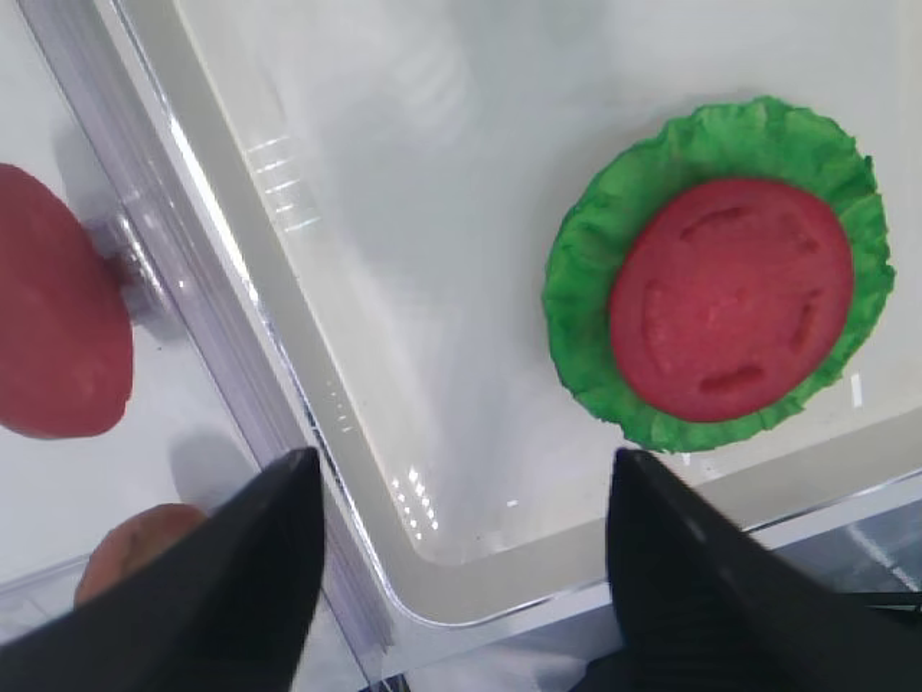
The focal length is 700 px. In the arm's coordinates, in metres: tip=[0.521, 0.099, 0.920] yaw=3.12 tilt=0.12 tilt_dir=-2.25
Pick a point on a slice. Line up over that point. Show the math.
Slice: at (735, 287)
Going straight down, the gripper lands at: (433, 287)
Gap right in the image ≈ 0.097 m
Gap up in the image ≈ 0.005 m
Image right, in the arm's axes = (cos(yaw), sin(yaw)) = (cos(3.12), sin(3.12)) = (-1.000, 0.022)
Image up, in the arm's axes = (-sin(yaw), cos(yaw)) = (-0.022, -1.000)
Move = gap right × image right + gap up × image up = 0.097 × (-1.000, 0.022) + 0.005 × (-0.022, -1.000) = (-0.097, -0.003) m
Goal = tip + move = (0.521, 0.099) + (-0.097, -0.003) = (0.424, 0.096) m
Distance to move = √((-0.097)² + (-0.003)²) = 0.097 m
Already lined up (within 0.02 m)? 0.097 ≥ 0.02, so no
